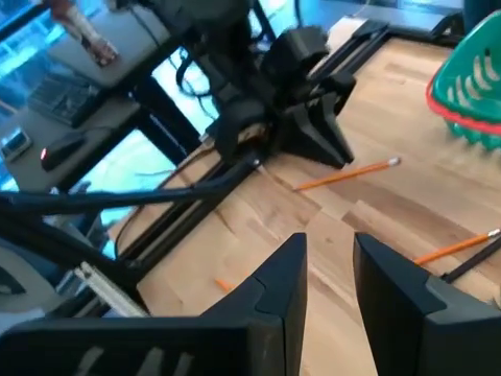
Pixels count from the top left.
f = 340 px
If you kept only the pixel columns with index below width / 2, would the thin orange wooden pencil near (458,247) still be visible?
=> no
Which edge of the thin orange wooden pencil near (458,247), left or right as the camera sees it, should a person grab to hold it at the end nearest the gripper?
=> left
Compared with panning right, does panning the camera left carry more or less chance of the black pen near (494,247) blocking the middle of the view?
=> less
